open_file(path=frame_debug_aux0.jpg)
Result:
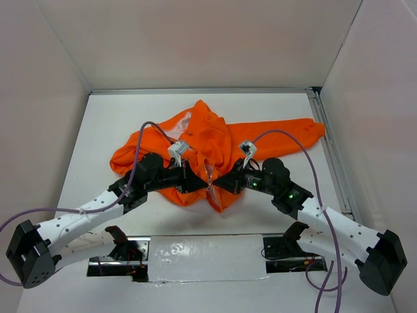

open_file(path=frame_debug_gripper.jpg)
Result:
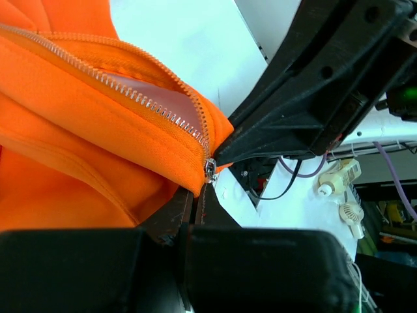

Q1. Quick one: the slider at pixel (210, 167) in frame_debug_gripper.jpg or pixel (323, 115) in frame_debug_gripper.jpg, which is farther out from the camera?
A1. pixel (323, 115) in frame_debug_gripper.jpg

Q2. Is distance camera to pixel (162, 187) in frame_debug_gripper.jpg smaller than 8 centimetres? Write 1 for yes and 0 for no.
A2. 0

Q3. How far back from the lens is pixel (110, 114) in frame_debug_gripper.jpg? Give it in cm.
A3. 13.0 centimetres

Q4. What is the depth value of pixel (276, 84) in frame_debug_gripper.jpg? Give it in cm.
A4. 15.5 centimetres

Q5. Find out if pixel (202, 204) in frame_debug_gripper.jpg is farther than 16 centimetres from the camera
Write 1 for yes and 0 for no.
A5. 0

